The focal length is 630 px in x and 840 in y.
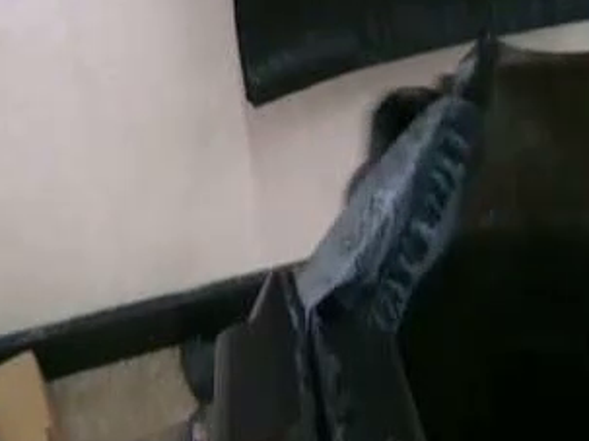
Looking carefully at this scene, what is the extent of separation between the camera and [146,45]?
1.488ft

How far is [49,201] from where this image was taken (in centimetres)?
49.2

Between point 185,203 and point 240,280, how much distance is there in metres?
0.086

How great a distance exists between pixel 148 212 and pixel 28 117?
112mm

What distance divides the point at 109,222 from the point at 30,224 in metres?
0.064

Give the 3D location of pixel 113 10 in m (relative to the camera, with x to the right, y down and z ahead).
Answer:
(-0.125, -0.108, 0.436)

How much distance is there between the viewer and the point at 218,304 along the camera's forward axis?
584 mm

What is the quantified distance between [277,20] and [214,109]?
0.087 metres

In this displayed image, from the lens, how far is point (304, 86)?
1.493ft

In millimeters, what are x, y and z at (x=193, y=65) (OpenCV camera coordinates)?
(-75, -85, 469)

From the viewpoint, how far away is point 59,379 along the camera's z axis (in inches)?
22.73

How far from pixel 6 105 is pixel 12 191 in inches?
2.22

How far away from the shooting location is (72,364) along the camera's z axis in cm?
57.3

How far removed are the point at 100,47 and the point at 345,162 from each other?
21.4cm

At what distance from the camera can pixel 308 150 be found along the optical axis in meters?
0.532

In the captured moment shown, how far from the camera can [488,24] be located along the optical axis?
18.52 inches

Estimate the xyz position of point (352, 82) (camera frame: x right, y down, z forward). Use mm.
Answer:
(44, -80, 512)

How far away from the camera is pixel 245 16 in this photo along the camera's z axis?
422mm
